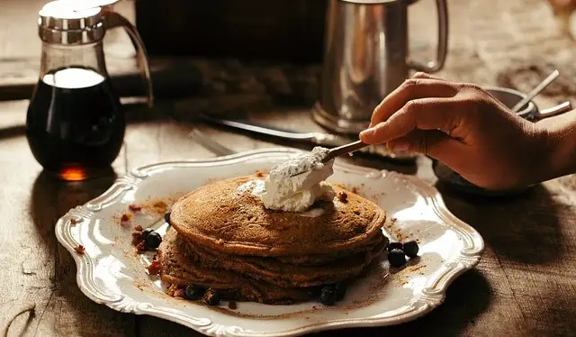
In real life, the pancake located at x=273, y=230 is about 13.4 cm long.
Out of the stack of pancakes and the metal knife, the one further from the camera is the metal knife.
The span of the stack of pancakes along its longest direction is 14.3 cm.
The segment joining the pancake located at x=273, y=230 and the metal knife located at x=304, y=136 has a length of 23.8 cm.
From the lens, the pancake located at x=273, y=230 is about 82.8 cm away.
